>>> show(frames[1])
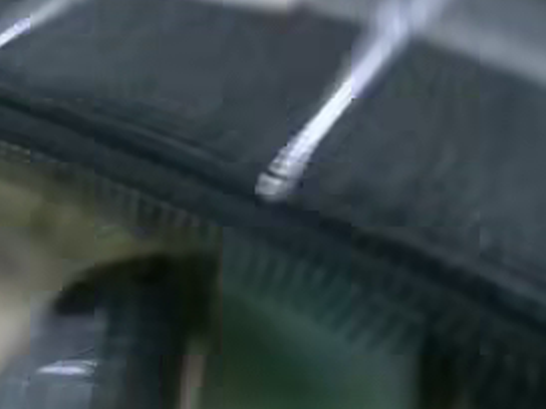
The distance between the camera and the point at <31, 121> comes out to 7.6 cm.
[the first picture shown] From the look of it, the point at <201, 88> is 8.2 cm from the camera.
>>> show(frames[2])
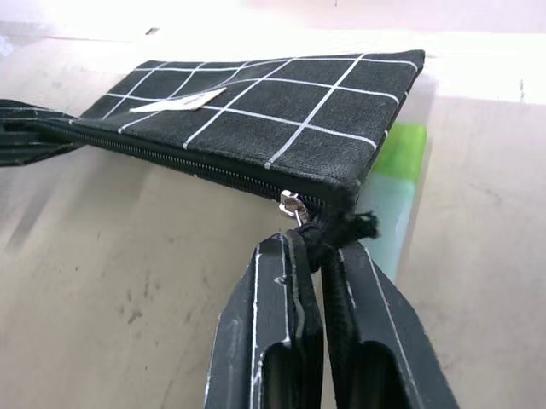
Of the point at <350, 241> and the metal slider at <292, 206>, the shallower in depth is the point at <350, 241>.
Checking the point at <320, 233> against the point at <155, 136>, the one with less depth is the point at <320, 233>.
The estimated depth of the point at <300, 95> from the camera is 14.1 cm.
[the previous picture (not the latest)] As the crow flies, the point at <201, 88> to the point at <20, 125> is 1.9 cm.
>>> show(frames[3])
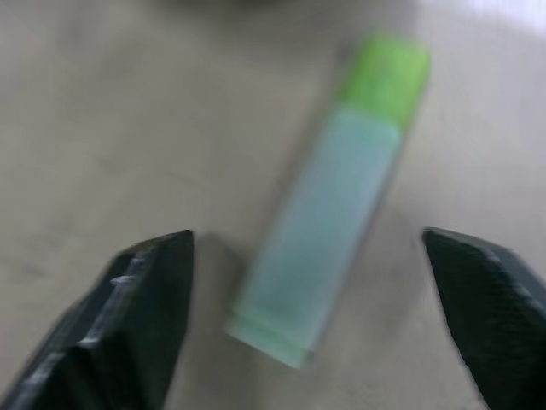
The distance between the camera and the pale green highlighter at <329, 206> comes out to 10.4 cm.
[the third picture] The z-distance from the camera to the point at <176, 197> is 11.1 cm.
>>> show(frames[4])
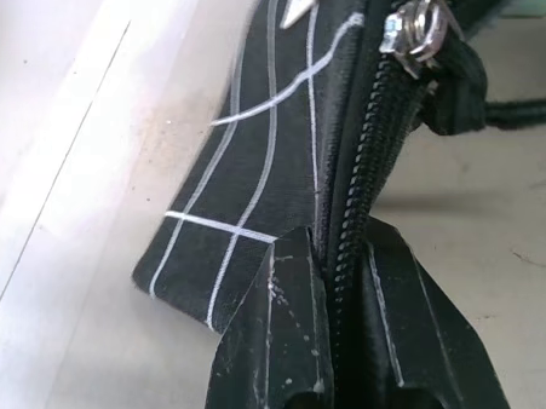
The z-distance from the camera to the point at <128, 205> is 18.7 cm.
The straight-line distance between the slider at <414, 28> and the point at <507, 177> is 9.9 cm.
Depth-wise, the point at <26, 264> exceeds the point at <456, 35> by 11.8 cm.
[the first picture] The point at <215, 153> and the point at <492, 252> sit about 2.6 cm from each other.
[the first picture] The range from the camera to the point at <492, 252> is 6.8 cm.
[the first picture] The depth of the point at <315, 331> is 7.9 cm.
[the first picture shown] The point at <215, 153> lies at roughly 7.3 cm from the camera.
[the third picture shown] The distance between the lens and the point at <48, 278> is 10.4 cm.
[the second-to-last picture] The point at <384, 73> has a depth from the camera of 11.9 cm.
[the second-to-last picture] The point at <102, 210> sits 11.0 cm from the camera.
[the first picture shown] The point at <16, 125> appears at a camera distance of 7.6 cm.
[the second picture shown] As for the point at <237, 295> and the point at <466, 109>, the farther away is the point at <466, 109>.
